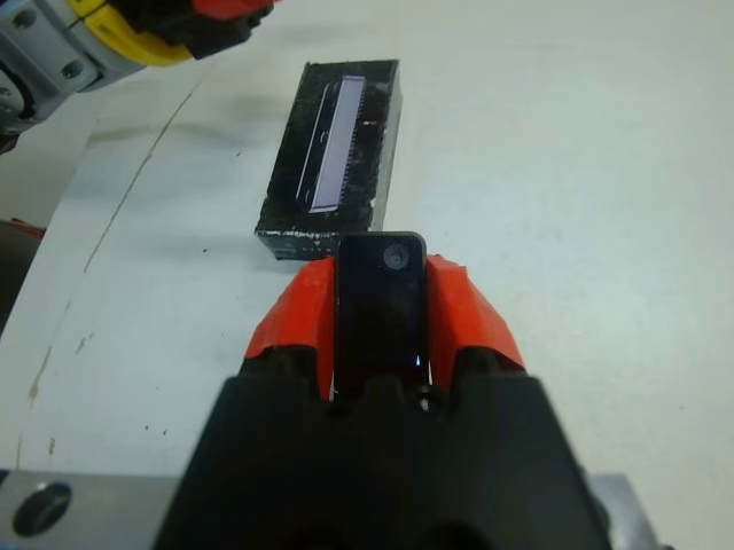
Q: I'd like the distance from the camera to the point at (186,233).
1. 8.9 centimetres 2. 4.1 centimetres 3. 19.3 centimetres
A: 3. 19.3 centimetres
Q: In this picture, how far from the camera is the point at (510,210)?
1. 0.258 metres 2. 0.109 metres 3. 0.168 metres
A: 3. 0.168 metres
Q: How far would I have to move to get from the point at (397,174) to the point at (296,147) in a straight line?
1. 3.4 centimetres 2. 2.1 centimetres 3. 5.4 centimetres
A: 3. 5.4 centimetres
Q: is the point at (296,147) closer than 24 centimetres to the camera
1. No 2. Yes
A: 2. Yes
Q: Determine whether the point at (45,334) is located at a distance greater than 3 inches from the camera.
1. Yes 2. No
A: 1. Yes
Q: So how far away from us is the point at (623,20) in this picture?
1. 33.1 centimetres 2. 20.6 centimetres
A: 2. 20.6 centimetres
